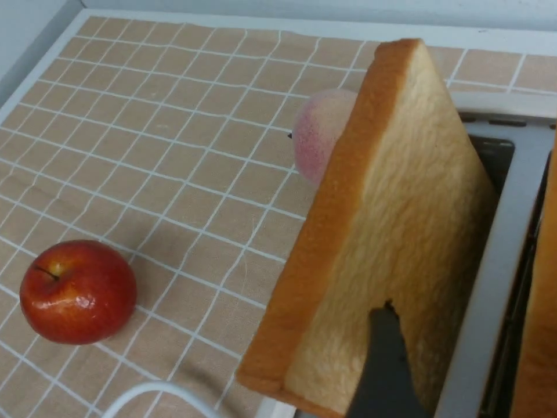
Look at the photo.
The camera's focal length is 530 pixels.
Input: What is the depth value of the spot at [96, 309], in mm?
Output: 400
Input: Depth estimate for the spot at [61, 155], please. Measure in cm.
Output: 62
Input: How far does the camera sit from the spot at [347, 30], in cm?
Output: 54
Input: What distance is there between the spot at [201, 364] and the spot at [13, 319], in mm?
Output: 216
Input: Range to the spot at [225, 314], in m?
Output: 0.41
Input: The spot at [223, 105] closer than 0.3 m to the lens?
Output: No.
